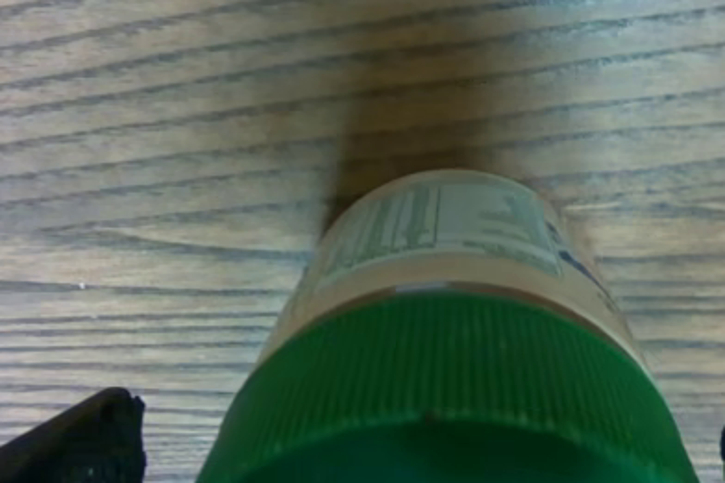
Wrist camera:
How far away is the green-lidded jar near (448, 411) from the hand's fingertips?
The gap is 1.4 in.

